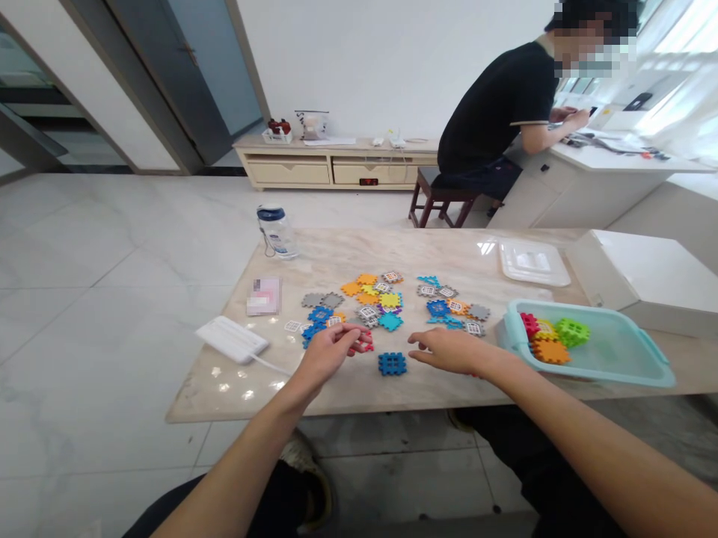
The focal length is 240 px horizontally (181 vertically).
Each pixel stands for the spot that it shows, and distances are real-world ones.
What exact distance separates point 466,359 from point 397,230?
66.5cm

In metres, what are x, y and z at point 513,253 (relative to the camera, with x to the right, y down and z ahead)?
(0.522, -0.069, 0.760)

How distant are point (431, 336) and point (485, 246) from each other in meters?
0.589

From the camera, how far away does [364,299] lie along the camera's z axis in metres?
0.621

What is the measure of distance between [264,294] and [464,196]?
117.5cm

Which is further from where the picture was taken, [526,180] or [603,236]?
[526,180]

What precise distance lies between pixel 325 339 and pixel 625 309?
26.56 inches

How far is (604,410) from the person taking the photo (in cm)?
73.9

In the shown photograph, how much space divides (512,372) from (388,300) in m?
0.358

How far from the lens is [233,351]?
50.2cm

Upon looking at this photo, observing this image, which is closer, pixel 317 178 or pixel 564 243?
pixel 564 243

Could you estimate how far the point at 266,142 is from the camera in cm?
160.0

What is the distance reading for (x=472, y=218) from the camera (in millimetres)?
1733

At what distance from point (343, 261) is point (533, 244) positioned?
2.224 feet

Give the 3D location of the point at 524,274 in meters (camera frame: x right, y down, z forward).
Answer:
(0.506, 0.021, 0.685)

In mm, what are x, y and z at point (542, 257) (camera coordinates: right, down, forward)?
(606, -51, 735)

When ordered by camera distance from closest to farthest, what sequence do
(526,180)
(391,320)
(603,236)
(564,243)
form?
(391,320)
(603,236)
(564,243)
(526,180)

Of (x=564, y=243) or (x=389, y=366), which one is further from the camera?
(x=564, y=243)

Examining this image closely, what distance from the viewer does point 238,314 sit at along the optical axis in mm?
594

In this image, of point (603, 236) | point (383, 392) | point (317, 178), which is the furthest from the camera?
point (317, 178)

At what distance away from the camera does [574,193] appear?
82.6cm

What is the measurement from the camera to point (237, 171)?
207.2 centimetres

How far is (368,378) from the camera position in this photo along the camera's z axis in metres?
0.480
